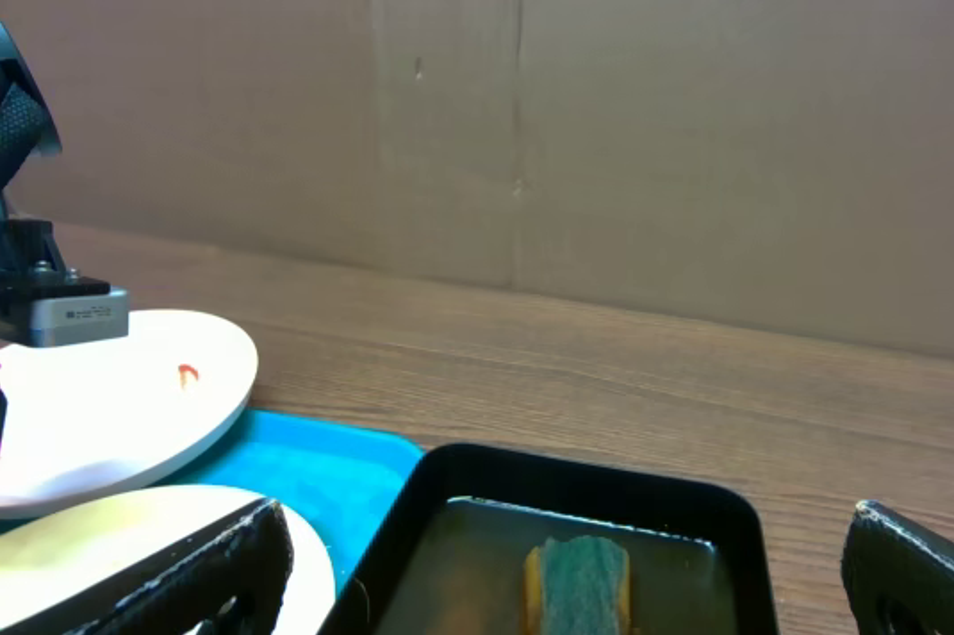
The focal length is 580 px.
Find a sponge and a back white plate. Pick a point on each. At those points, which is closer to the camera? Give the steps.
Sponge: pixel (578, 589), depth: about 26.3 cm
Back white plate: pixel (122, 402), depth: about 39.8 cm
Compare the depths: 26.3 < 39.8
Closer to the camera: sponge
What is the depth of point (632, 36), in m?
0.520
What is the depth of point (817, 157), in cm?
53.0
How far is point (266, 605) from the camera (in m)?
0.089
